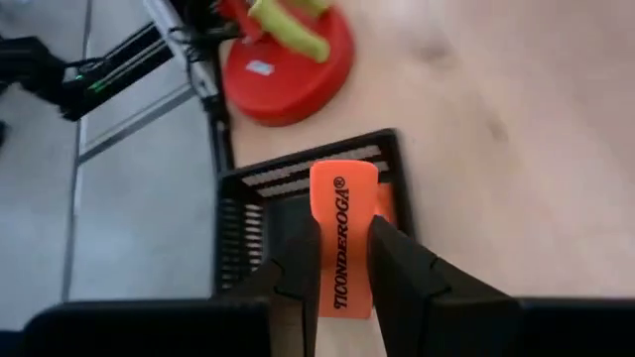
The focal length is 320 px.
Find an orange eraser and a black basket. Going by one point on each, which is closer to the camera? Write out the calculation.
Orange eraser: at (341, 233), depth ≈ 9.7 cm
Black basket: at (238, 218), depth ≈ 28.1 cm
Comparison: 9.7 < 28.1
Closer to the camera: orange eraser
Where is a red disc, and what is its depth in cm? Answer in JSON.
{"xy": [288, 68], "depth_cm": 31.5}
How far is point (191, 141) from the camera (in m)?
1.659
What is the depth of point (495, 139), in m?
0.241
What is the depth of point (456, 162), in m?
0.248
